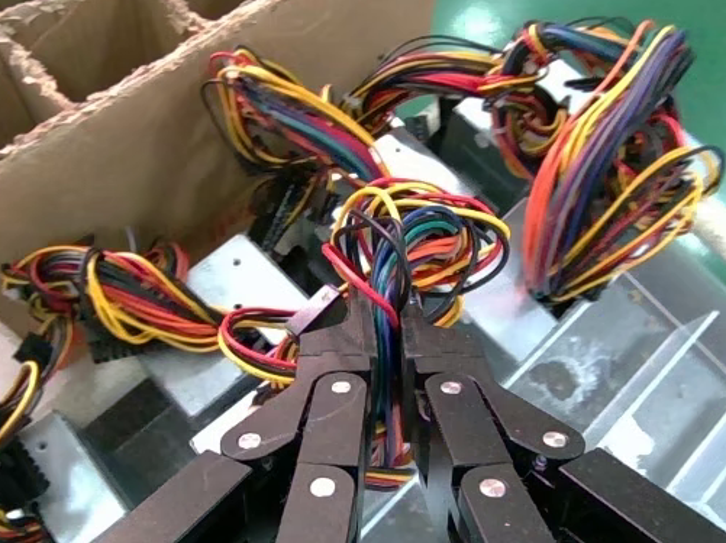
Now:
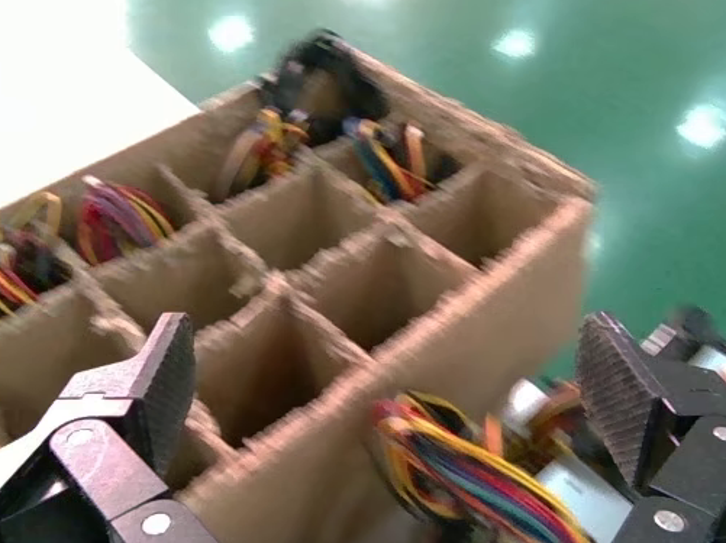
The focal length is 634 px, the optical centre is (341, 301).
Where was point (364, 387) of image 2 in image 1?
[202, 42]
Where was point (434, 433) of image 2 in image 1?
[264, 77]
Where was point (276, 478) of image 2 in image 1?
[116, 125]
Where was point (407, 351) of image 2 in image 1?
[249, 17]
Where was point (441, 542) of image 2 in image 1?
[275, 191]
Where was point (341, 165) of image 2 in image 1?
out of view
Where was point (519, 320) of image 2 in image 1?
[364, 5]
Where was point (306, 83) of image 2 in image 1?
out of view
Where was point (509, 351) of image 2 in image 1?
[354, 39]
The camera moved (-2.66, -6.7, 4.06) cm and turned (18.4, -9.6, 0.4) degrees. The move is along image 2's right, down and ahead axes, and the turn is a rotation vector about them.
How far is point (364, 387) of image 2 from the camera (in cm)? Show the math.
Same point in image 1: (202, 42)
Lens distortion: small
With the camera's turn undone = (202, 42) rotated by (-18.4, 9.6, -0.4) degrees = (316, 263)
Disparity in y = 263 − 387 = -124 px
Pixels from centre = 263 − 301 = -38 px
Depth = (focal length × move down − pixels from centre × move ahead) ÷ disparity = (634 × (-6.7) − (-38) × 4.06) ÷ (-124) = (-4247.8 − (-154.28)) ÷ (-124) = -4093.52 ÷ (-124) = 33.0 cm
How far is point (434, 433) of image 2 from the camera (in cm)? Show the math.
Same point in image 1: (264, 77)
Lens distortion: small
With the camera's turn undone = (264, 77) rotated by (-18.4, 9.6, -0.4) degrees = (372, 291)
Disparity in y = 291 − 433 = -142 px
Pixels from centre = 291 − 301 = -10 px
Depth = (focal length × move down − pixels from centre × move ahead) ÷ disparity = (634 × (-6.7) − (-10) × 4.06) ÷ (-142) = (-4247.8 − (-40.6)) ÷ (-142) = -4207.2 ÷ (-142) = 29.6 cm
